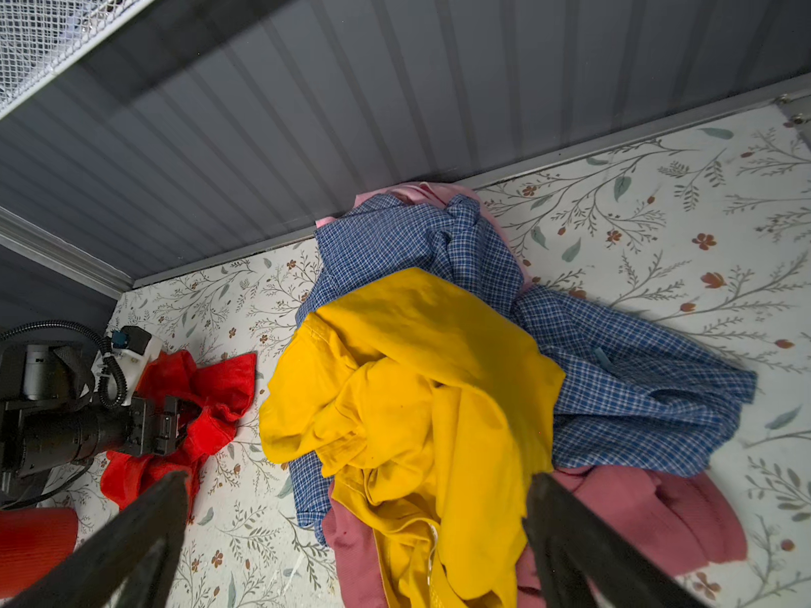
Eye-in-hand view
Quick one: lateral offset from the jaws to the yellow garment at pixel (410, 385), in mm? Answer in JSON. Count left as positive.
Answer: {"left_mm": -43}
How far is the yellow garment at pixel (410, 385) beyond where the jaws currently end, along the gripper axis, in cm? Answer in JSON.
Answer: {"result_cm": 14.4}
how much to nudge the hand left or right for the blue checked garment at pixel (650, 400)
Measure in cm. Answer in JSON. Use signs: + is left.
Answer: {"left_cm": -21.4}
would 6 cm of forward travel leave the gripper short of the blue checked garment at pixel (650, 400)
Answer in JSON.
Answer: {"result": true}
